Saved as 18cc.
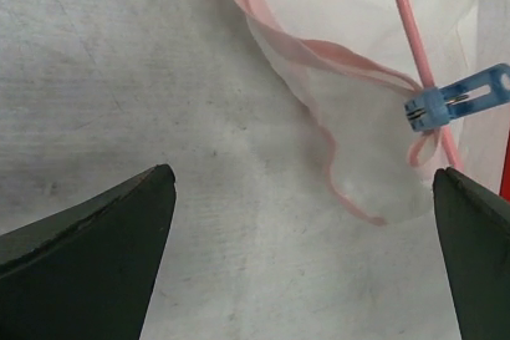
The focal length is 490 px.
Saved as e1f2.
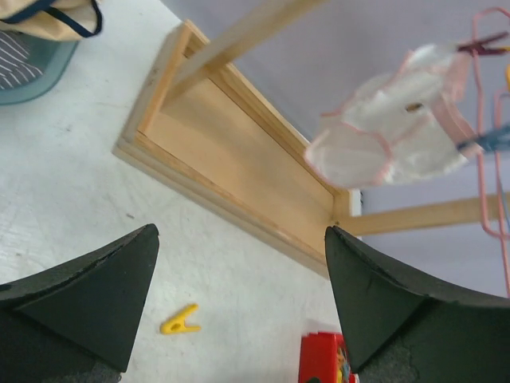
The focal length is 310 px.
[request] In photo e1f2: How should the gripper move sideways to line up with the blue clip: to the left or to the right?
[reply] Right
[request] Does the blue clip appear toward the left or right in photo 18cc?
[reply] Right
